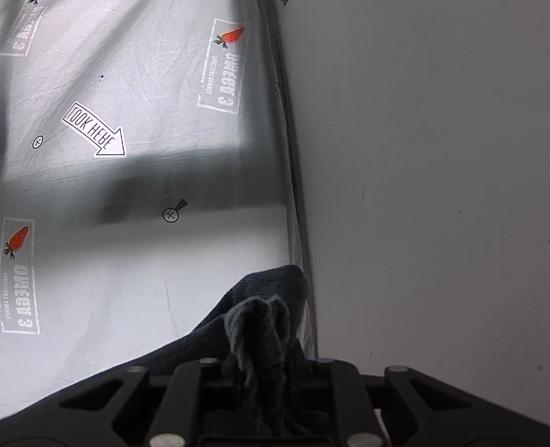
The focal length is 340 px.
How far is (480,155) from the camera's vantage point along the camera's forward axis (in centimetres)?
26.1

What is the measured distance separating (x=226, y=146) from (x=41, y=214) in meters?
0.374

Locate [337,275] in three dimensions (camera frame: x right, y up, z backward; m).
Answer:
(0.102, -0.083, -0.539)

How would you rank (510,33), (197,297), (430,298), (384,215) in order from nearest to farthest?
(510,33) < (430,298) < (384,215) < (197,297)

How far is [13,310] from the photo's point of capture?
484mm

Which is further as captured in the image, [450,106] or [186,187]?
[186,187]

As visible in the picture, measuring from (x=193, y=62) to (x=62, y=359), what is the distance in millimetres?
649

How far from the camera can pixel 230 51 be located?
639mm

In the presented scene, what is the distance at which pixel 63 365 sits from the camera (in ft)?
1.757

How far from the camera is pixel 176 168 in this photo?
60.3cm

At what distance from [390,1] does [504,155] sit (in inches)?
9.45

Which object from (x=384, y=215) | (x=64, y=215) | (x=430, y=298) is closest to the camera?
(x=430, y=298)

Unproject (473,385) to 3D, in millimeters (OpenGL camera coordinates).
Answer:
(201, -155, -265)

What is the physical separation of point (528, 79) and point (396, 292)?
0.946 ft

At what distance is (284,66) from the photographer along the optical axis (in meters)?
0.655

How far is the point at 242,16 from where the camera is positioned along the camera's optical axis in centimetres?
64.7

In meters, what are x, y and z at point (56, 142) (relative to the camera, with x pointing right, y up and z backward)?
(-0.407, 0.164, -0.528)

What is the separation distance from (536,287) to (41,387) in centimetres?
81.9

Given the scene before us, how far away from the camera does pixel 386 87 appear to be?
0.373m

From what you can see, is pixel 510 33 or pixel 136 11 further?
pixel 136 11

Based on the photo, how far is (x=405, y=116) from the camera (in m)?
0.349

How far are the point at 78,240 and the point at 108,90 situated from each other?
0.291 m

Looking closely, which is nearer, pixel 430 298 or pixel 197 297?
pixel 430 298
